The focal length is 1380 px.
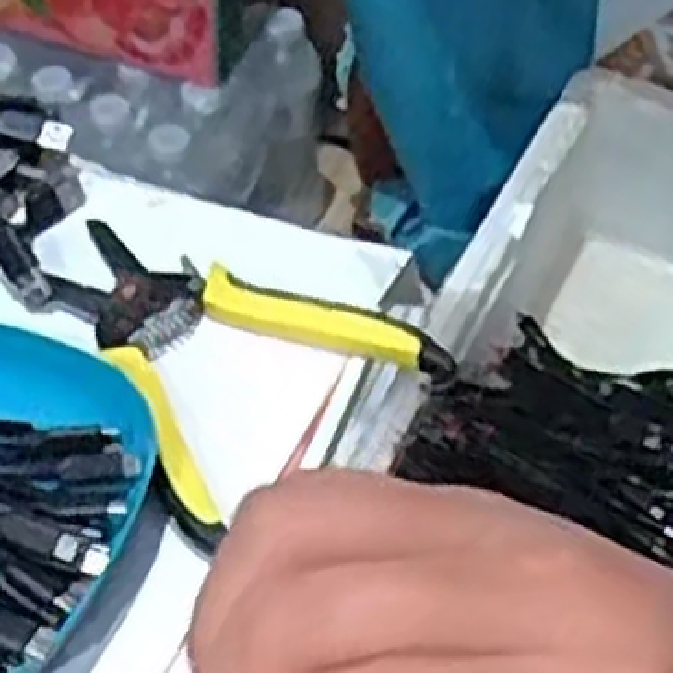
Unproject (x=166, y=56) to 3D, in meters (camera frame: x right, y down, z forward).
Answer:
(-0.129, -0.212, 1.036)

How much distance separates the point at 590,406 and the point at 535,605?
1.877ft

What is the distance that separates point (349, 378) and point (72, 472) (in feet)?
0.376

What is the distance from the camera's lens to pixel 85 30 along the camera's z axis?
3.418 ft

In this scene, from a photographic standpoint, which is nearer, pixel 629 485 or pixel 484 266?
pixel 629 485

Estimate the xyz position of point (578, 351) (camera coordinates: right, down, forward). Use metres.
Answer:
(0.168, 0.010, 0.975)

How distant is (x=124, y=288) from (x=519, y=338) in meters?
0.447

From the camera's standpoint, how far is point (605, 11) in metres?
0.891

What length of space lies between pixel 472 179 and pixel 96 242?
1.574ft

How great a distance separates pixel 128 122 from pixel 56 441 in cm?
61.7

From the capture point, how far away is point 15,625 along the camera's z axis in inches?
16.11

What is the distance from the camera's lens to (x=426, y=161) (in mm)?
971

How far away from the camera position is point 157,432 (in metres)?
0.473

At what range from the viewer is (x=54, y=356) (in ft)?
1.595

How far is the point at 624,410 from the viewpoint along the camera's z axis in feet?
2.556

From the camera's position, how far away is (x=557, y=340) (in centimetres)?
98.2

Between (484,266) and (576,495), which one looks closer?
(576,495)

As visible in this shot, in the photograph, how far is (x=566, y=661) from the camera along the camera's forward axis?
21.0cm

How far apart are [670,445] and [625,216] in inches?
11.05

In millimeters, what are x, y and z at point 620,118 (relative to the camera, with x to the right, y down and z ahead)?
(191, -147, 944)
